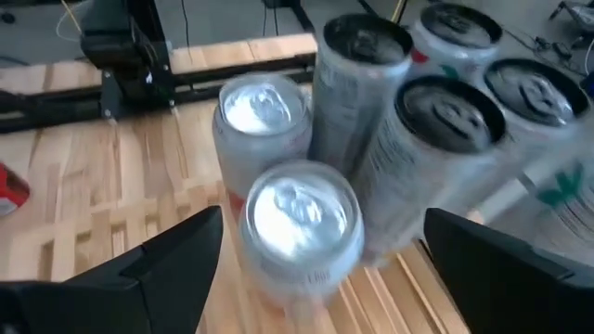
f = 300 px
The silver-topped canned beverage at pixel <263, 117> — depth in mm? 177
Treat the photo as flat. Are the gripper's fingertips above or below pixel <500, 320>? above
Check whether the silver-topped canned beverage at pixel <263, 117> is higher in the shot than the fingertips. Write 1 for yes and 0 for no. 1
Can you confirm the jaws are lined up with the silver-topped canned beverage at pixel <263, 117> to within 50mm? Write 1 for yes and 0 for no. 1
